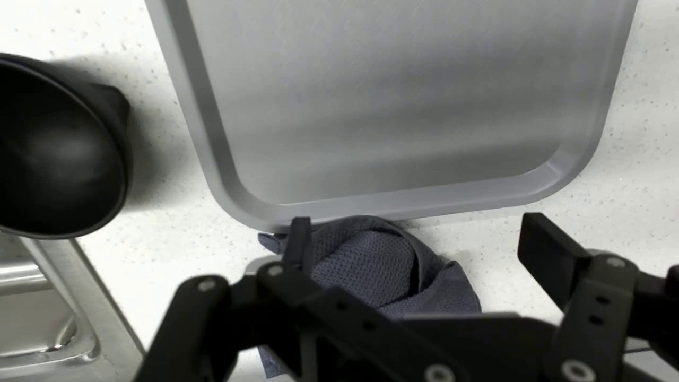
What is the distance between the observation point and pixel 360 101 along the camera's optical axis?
28.7cm

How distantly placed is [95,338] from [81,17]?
32.3 cm

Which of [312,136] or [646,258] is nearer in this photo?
[312,136]

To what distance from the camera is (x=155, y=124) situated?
11.40 inches

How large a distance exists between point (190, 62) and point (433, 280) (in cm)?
26.9

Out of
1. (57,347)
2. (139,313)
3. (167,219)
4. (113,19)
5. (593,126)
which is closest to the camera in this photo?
(113,19)

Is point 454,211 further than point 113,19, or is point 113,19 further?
point 454,211

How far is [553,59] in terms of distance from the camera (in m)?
0.28

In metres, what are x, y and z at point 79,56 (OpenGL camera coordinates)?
(-0.178, 0.088, -0.262)

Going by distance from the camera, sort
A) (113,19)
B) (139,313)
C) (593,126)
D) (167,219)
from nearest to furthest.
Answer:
(113,19) < (593,126) < (167,219) < (139,313)

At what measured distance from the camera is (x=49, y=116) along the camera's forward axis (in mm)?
269

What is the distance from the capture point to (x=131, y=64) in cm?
26.6

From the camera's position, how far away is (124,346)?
1.352 ft

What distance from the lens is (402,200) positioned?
327 millimetres

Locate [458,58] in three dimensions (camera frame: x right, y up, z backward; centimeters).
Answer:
(8.2, 9.1, -27.4)

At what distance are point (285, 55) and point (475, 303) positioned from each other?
28.2 centimetres

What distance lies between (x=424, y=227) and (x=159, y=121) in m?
0.24

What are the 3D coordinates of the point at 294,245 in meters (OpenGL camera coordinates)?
(-0.017, -0.020, -0.132)

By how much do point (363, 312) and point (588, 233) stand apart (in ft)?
1.20

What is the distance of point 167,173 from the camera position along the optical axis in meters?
0.31

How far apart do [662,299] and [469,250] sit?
0.27 metres

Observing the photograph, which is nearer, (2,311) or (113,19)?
(113,19)

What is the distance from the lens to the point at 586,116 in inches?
11.61
